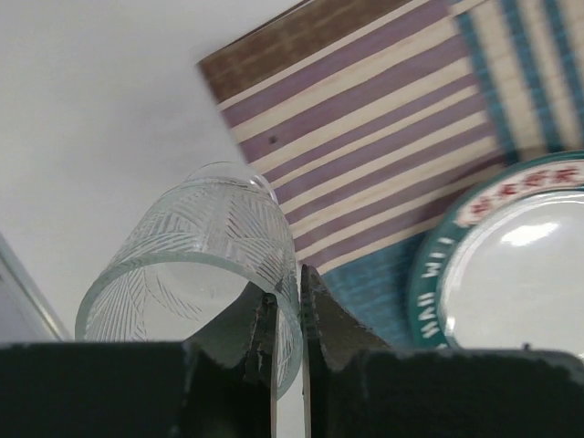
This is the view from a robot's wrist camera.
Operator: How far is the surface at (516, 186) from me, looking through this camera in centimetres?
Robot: 25.1 cm
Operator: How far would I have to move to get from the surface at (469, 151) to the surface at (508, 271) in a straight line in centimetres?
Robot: 9.0 cm
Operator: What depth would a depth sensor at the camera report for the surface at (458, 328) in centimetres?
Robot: 29.2 cm
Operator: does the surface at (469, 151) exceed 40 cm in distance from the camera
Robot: no
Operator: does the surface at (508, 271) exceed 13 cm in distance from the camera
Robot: yes
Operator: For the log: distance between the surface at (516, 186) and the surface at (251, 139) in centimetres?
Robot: 17.7 cm
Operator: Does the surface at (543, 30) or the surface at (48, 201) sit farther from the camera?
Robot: the surface at (48, 201)
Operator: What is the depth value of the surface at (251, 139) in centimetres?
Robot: 27.7 cm
